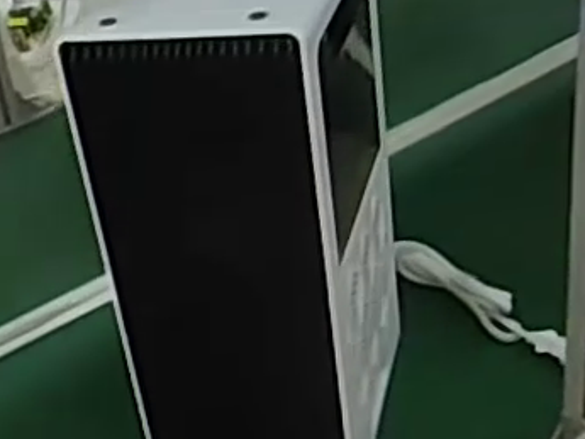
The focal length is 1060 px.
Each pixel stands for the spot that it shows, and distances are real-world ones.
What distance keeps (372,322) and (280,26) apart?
0.275 m

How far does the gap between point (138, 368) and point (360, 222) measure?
17.3 cm

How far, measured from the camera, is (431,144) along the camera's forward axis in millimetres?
1019

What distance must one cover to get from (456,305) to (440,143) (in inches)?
7.47

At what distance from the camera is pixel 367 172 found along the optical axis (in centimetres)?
72.5

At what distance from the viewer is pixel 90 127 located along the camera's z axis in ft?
1.928

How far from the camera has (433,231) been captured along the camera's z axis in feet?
3.346

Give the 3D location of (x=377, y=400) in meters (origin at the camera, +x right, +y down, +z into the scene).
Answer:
(0.061, 0.131, 0.764)

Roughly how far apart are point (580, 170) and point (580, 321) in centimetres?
10.8

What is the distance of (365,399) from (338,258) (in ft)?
0.483

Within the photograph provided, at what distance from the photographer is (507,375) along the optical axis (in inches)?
33.89

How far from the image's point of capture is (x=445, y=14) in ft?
5.463

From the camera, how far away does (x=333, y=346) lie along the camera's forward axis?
2.089 feet

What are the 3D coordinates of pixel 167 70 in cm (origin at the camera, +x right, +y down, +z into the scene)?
(-6.7, -8.0, 56.3)

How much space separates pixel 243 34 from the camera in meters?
0.541

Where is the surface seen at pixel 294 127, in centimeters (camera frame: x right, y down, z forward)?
(0.1, -4.8, 55.8)

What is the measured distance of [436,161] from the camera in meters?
1.015

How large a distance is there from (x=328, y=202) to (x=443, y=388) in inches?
14.87
